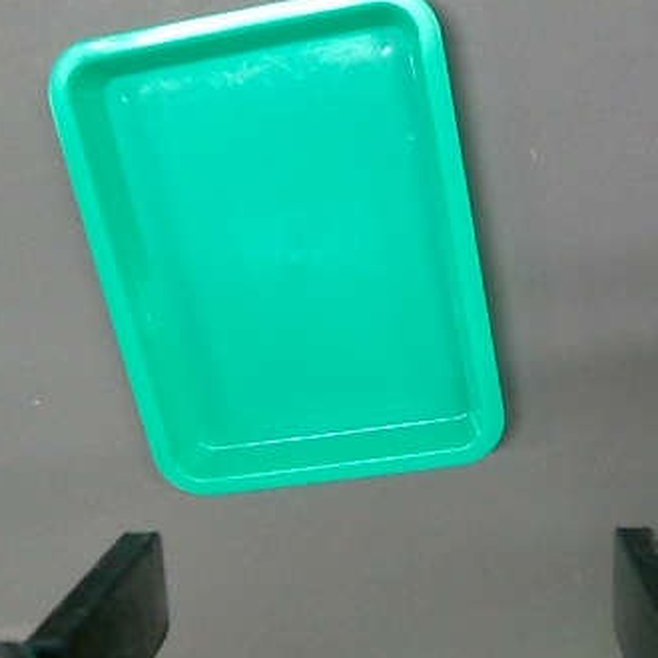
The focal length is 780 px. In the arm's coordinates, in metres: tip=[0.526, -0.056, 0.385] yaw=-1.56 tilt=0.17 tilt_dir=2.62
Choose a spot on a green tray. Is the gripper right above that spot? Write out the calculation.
Green tray: pixel (264, 156)
Going straight down, the gripper lands at: (471, 256)
Gap right in the image ≈ -0.144 m
Gap up in the image ≈ 0.067 m
Image right, in the arm's axes = (cos(yaw), sin(yaw)) = (cos(-1.56), sin(-1.56)) = (0.011, -1.000)
Image up, in the arm's axes = (-sin(yaw), cos(yaw)) = (1.000, 0.011)
Move = gap right × image right + gap up × image up = -0.144 × (0.011, -1.000) + 0.067 × (1.000, 0.011) = (0.065, 0.145) m
New position = tip + move = (0.526, -0.056) + (0.065, 0.145) = (0.591, 0.089) m
Length of the move = √(0.065² + 0.145²) = 0.159 m
Lined up (within 0.02 m)? 0.159 ≥ 0.02, so no
